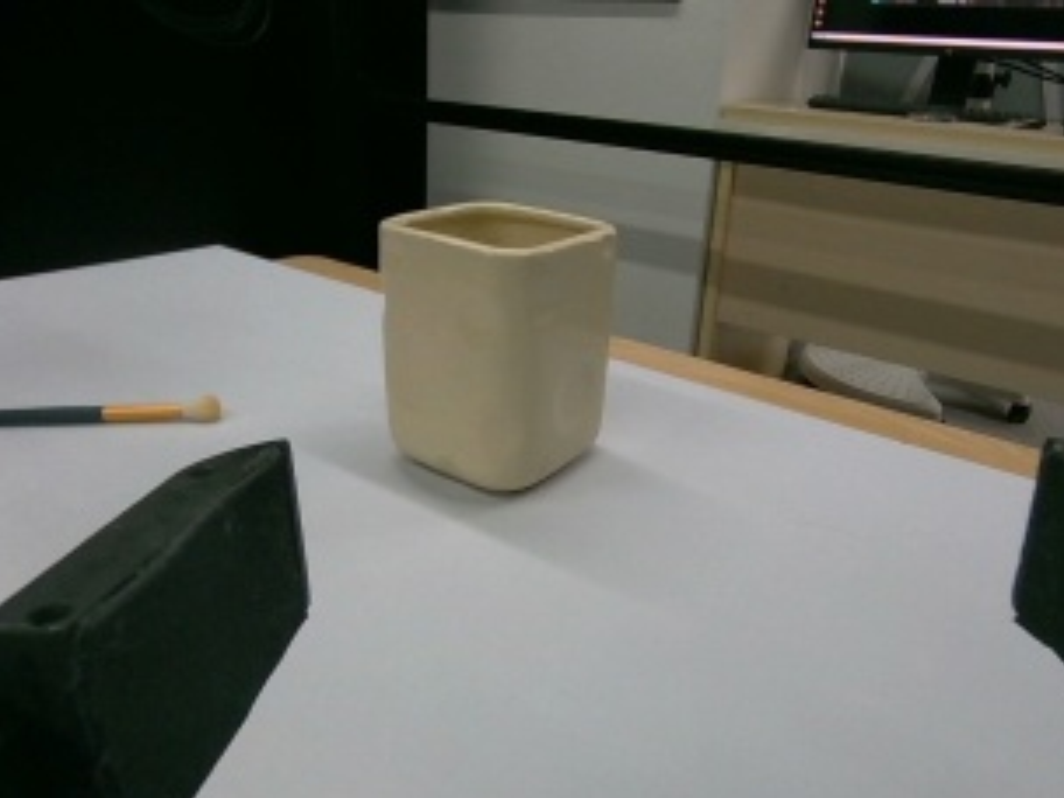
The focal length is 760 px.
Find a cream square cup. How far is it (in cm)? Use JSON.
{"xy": [495, 344], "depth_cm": 29.1}
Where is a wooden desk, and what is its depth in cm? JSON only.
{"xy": [1044, 264], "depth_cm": 124.4}
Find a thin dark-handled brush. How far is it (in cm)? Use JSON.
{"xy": [36, 414], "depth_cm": 35.8}
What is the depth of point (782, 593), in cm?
27.9
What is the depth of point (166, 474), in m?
0.324
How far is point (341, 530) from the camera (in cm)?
29.8
